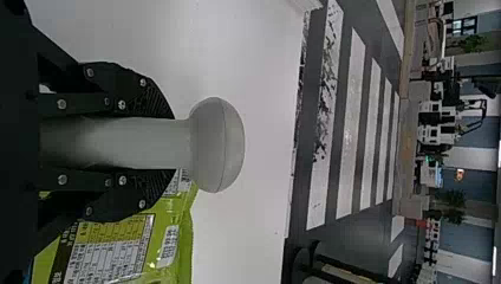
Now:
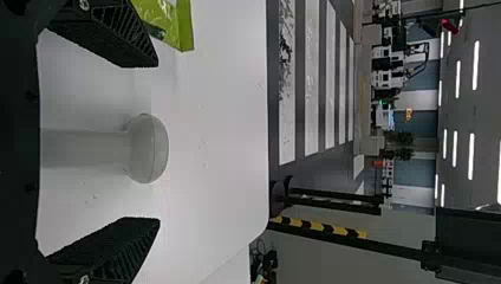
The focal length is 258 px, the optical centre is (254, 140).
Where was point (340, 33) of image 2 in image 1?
[385, 90]
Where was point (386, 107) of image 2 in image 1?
[433, 164]
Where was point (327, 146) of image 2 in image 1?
[362, 206]
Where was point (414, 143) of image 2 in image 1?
[465, 205]
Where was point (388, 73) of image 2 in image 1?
[437, 129]
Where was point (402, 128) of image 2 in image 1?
[451, 187]
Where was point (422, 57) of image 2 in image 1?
[478, 113]
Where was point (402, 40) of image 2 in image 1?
[454, 96]
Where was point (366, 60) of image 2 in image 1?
[413, 116]
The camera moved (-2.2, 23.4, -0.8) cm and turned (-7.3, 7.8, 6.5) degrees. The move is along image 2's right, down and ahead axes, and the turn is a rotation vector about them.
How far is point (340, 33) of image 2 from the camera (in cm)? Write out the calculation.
Match in image 1: (385, 90)
Lens distortion: small
With the camera's turn undone = (385, 90) rotated by (7.3, -7.8, -6.5) degrees = (339, 46)
Parallax in y = 46 − 33 = 13 px
Pixels from centre = 46 − 140 = -94 px
Depth = (focal length × move down − pixels from centre × move ahead) / parallax = (258 × 23.4 − (-94) × (-0.8)) / 13 = (6037.2 − 75.2) / 13 = 5962 / 13 = 458.6 cm
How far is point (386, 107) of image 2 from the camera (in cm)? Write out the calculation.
Match in image 1: (433, 164)
Lens distortion: small
With the camera's turn undone = (433, 164) rotated by (7.3, -7.8, -6.5) degrees = (385, 114)
Parallax in y = 114 − 107 = 7 px, too small to triangulate
Depth ≈ 832.4 cm
